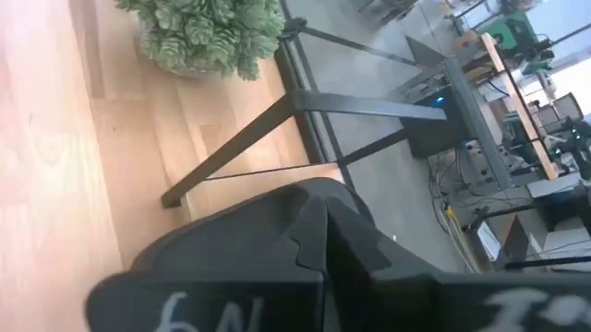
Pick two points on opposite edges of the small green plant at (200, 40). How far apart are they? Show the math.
Physical size ≈ 11.0 cm
Edge pixels: (140, 40), (276, 40)
Size in pixels = 276 - 140 = 136 px
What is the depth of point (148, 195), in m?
0.25
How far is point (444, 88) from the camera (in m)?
2.59
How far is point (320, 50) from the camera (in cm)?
224.1
